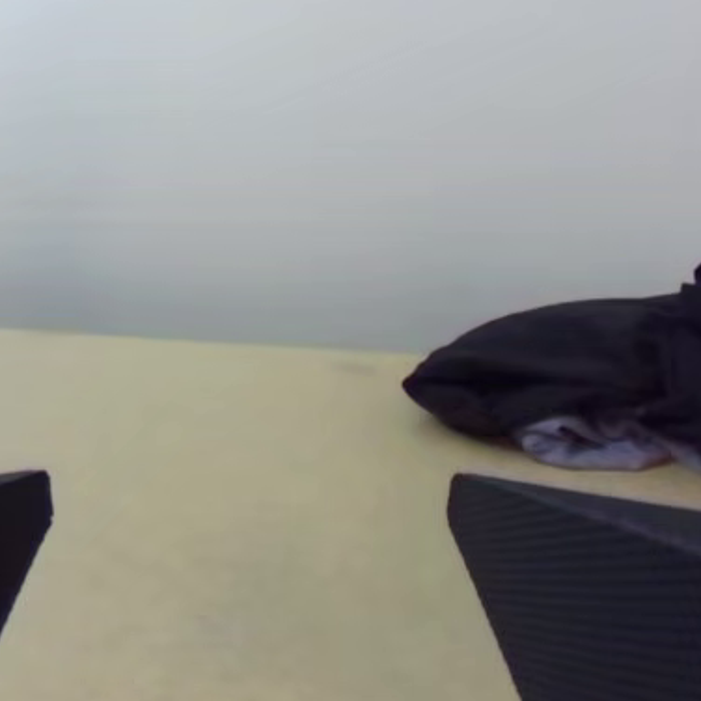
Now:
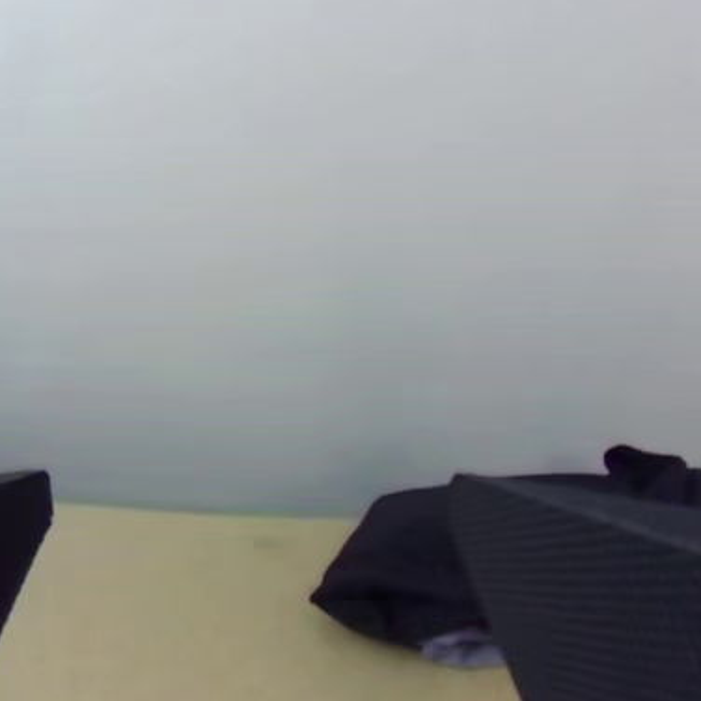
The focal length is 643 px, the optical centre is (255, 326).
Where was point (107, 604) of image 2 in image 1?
[182, 402]
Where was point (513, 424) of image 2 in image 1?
[600, 293]
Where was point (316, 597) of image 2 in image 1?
[408, 382]
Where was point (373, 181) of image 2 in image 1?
[461, 39]
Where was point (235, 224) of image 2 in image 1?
[331, 76]
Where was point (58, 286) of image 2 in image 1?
[155, 136]
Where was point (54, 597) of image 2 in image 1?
[127, 397]
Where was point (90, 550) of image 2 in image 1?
[168, 366]
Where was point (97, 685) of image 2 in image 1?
[165, 461]
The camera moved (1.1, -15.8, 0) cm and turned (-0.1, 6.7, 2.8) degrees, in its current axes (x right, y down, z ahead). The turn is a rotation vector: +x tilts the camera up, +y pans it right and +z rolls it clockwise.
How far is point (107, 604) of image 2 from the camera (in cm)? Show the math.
Same point in image 1: (182, 402)
Lens distortion: too large to triangulate
Estimated depth: about 45.7 cm
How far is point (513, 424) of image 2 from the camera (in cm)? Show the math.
Same point in image 1: (600, 293)
Lens distortion: too large to triangulate
Estimated depth: about 64.9 cm
